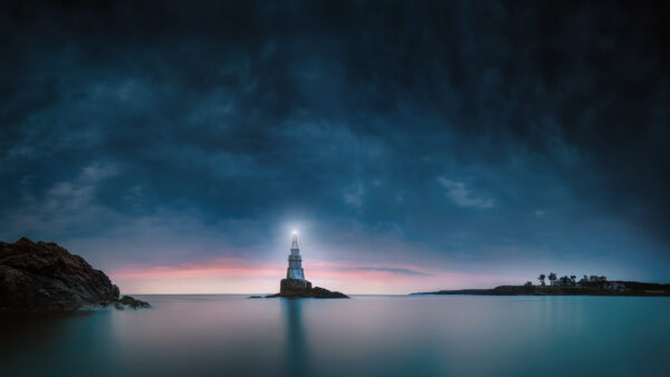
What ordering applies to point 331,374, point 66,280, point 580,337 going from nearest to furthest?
point 331,374 → point 580,337 → point 66,280

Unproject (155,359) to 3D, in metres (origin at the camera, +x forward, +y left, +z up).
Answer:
(21.47, 11.30, -10.81)

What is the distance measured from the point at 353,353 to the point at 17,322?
34.1 metres

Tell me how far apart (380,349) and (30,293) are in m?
46.4

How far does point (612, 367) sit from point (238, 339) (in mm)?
27335

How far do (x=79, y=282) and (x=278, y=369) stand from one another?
49548 mm

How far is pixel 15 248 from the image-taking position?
48656 mm

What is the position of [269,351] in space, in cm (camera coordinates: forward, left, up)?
(2495, 479, -1199)

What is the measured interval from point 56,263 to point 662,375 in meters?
63.4

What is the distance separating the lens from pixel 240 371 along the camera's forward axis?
18484mm

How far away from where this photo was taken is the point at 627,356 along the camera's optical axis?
2367cm

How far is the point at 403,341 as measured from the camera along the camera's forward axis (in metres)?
29.4

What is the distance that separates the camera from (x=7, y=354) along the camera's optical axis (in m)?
20.7

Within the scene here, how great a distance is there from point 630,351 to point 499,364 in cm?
1267

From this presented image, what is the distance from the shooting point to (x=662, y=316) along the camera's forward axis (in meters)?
57.5

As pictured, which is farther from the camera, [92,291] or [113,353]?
[92,291]

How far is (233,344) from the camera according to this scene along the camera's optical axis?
27.6 metres

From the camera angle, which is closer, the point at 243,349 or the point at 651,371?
the point at 651,371

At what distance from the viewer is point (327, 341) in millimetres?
30188

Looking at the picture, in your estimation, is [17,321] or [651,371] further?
[17,321]

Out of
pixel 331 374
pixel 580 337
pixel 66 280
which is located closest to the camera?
pixel 331 374

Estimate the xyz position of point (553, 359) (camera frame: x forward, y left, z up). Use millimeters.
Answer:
(22453, -14402, -11308)

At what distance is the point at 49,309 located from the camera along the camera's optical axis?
149 ft
